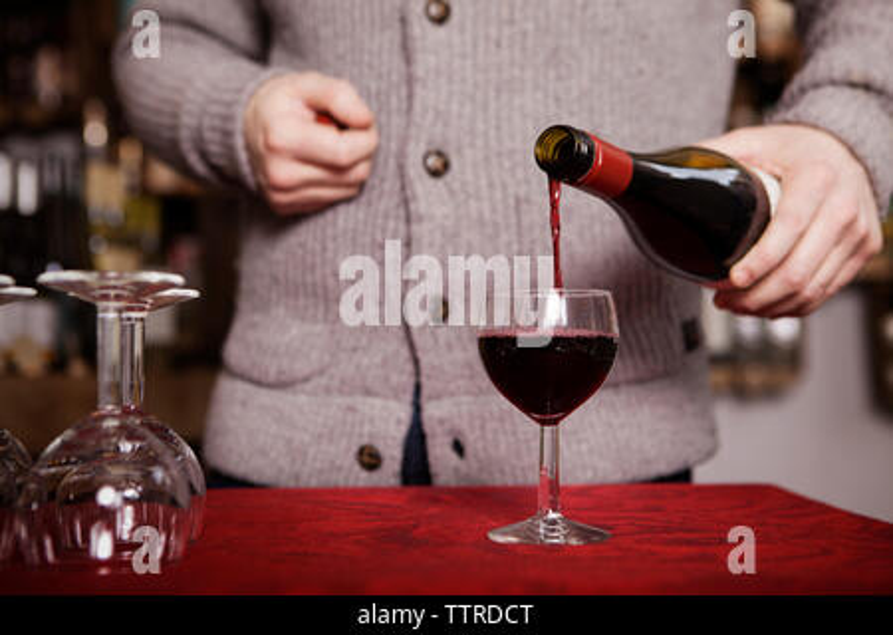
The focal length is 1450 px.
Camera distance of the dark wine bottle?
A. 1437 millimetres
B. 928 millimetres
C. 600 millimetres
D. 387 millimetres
B

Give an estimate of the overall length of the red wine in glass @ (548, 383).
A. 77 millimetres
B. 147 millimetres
B

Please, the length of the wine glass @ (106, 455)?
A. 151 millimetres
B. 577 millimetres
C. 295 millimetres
A

